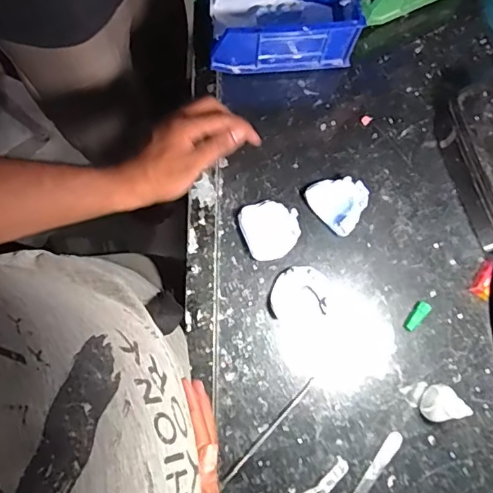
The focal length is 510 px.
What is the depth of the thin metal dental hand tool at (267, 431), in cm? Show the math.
Edges: (313, 380), (221, 485)
Actual size across the view ≈ 13.9 cm
Apparent size = √((313 - 221)² + (485 - 380)²) = 140 px
Distance from the camera = focal length × actual size / apparent size = 510 × 13.9 / 140 = 50.6 cm
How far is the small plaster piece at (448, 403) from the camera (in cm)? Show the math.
Edges: (418, 408), (471, 409)
Actual size across the view ≈ 5.1 cm
Apparent size = √((471 - 418)² + (409 - 408)²) = 53 px
Distance from the camera = focal length × actual size / apparent size = 510 × 5.1 / 53 = 49.1 cm
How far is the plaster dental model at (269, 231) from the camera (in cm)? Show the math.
Edges: (240, 231), (301, 231)
Actual size across the view ≈ 6.7 cm
Apparent size = 301 - 240 = 61 px
Distance from the camera = focal length × actual size / apparent size = 510 × 6.7 / 61 = 56.0 cm
